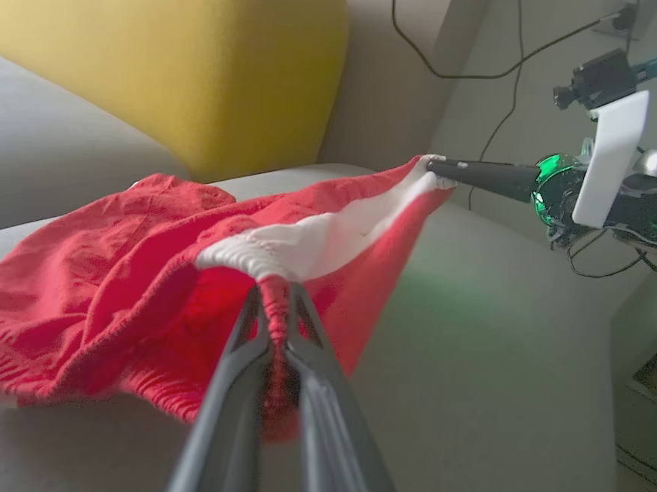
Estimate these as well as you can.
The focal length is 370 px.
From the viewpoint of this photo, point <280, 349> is 0.081 m away.
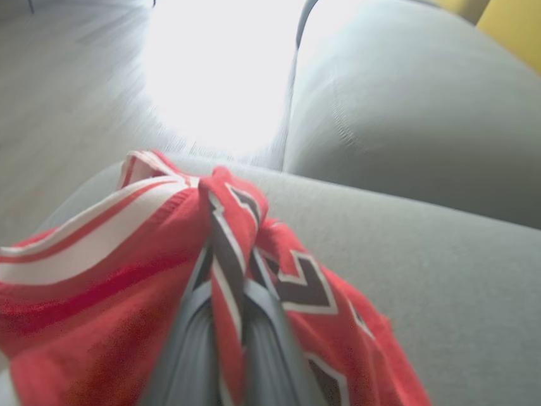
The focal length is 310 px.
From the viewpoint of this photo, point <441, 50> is 0.735 m away.
